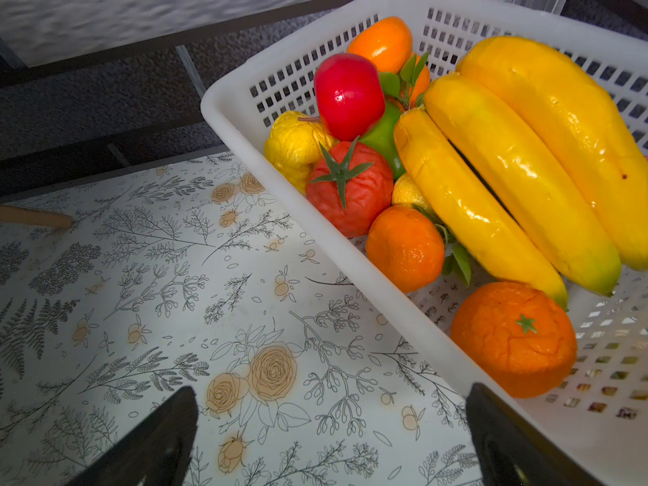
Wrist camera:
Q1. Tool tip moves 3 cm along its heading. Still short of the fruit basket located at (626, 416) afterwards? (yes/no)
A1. No

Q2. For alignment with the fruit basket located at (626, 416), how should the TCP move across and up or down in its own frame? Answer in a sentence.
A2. The in-plane displacement from the gripper axis to the fruit basket located at (626, 416) amounts to 4.9 in right and 0.9 in down.

